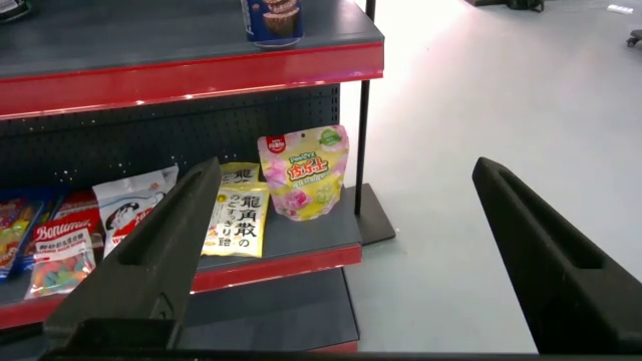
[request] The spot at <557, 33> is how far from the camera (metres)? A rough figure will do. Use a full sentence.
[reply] The range from the camera to the spot at <557, 33> is 2.6 m.
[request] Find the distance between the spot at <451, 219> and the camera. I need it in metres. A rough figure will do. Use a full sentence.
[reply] From where the picture was taken, the spot at <451, 219> is about 1.4 m away.
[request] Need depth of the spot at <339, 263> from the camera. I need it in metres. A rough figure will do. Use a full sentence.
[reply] The spot at <339, 263> sits 0.7 m from the camera.
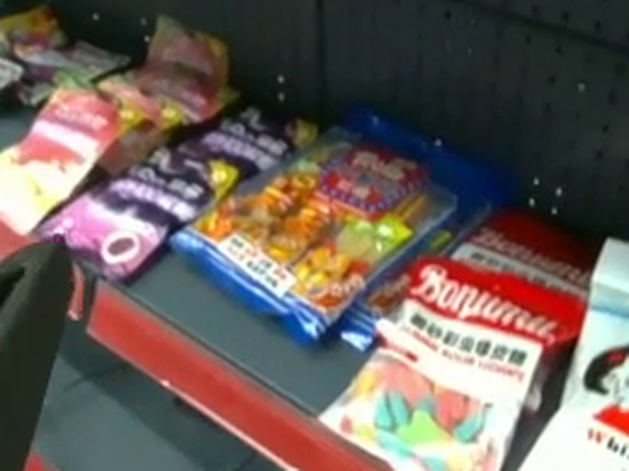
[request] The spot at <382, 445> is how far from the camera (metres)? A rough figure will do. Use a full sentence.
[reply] The range from the camera to the spot at <382, 445> is 0.5 m.
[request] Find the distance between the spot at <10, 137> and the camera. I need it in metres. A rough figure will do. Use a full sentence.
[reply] From where the picture was taken, the spot at <10, 137> is about 0.8 m away.
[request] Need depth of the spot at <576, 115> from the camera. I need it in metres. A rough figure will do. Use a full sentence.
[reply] The spot at <576, 115> sits 0.6 m from the camera.
